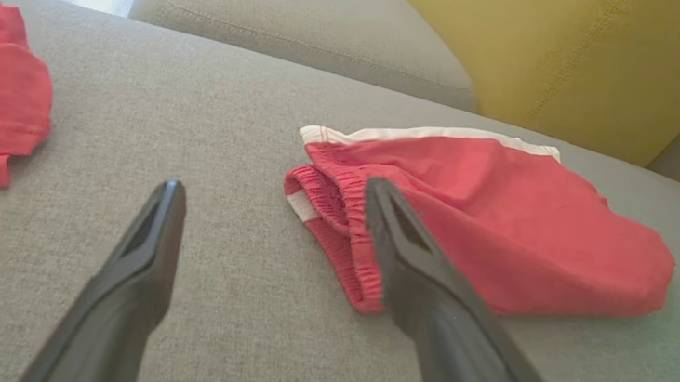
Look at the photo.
Input: Which is farther away in this picture, the spot at pixel 588,229 or the spot at pixel 589,58?
Output: the spot at pixel 589,58
Input: Quick one: the spot at pixel 50,200 nearer the lens than the spot at pixel 193,155?
Output: yes
Input: checking depth order, the spot at pixel 338,354 or the spot at pixel 637,149 nearer the camera?
Output: the spot at pixel 338,354
Input: What's the camera depth reading for the spot at pixel 52,13?
Output: 347 millimeters
Input: Quick check: how far is the spot at pixel 588,229 from the spot at pixel 338,354?
Output: 222 millimeters
